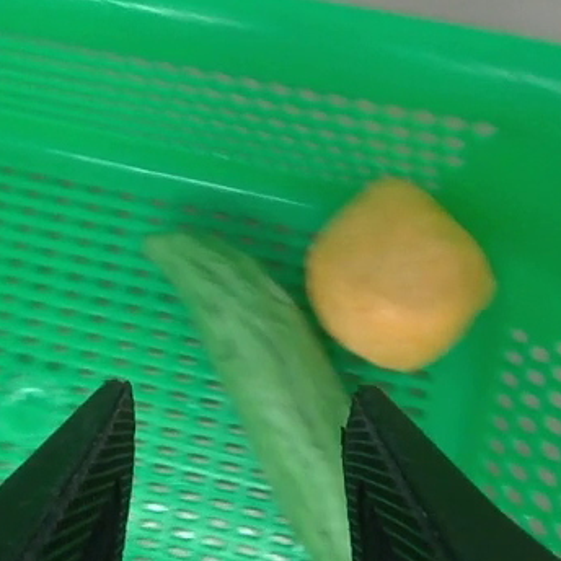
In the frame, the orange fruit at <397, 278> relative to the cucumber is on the right.
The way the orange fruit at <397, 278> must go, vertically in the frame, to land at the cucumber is down.
